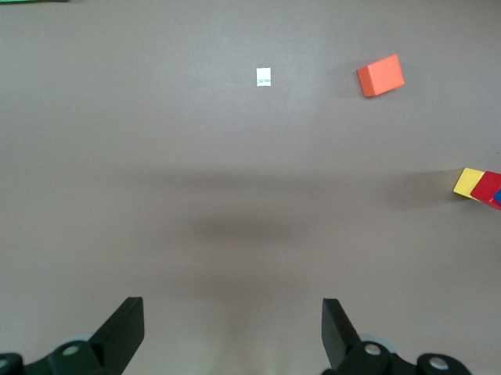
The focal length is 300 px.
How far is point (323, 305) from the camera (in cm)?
14.5
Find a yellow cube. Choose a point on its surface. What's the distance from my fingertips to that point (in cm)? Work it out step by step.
Where the fingertips would meet: at (233, 305), depth ~ 16.4 cm
Yellow cube: at (470, 177), depth ~ 54.3 cm
Forward = object depth - fingertip depth = 54.3 - 16.4 = 37.9 cm
Right of the fingertips ~ 40.4 cm
Down from the fingertips ~ -8.6 cm
Straight-line distance = sqrt(forward**2 + right**2 + down**2) = sqrt(37.9**2 + 40.4**2 + (-8.6)**2) = 56.1 cm
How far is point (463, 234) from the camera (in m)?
0.60
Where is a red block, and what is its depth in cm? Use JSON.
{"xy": [488, 187], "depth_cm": 50.2}
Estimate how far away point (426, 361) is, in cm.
9.7
